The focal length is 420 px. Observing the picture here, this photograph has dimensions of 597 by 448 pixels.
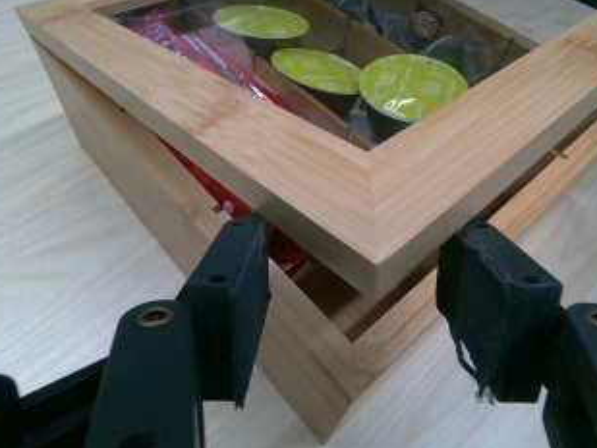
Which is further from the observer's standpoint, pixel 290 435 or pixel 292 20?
pixel 292 20

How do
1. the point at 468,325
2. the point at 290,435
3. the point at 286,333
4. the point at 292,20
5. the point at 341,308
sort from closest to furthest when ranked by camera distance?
1. the point at 468,325
2. the point at 286,333
3. the point at 290,435
4. the point at 341,308
5. the point at 292,20

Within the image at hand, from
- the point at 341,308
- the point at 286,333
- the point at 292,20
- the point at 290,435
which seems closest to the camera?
the point at 286,333

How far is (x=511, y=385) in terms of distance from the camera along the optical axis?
7.5 centimetres

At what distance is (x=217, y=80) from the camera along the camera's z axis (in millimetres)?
142

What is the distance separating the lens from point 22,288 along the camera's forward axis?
21.3cm

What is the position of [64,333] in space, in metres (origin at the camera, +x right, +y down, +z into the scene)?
(-0.109, 0.051, 0.200)

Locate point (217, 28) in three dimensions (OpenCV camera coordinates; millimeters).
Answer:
(-42, -103, 223)

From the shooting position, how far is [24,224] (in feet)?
0.770

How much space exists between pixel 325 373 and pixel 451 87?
0.146 metres

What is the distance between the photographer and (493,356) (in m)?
0.075

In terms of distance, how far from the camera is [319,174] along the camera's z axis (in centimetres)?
9.5

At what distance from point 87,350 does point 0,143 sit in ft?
0.519

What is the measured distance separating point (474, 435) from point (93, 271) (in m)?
0.200

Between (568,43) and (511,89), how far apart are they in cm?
5.6

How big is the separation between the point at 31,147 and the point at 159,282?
0.133 m

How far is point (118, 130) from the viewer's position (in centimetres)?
17.7

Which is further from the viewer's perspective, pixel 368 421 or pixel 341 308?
pixel 341 308

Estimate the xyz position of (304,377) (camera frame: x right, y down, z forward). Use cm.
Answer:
(0.2, 5.3, 14.5)

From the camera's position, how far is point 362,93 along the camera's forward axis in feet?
0.645

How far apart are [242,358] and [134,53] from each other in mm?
139

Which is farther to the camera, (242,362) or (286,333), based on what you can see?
(286,333)

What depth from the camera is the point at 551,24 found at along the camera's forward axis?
40.8 cm
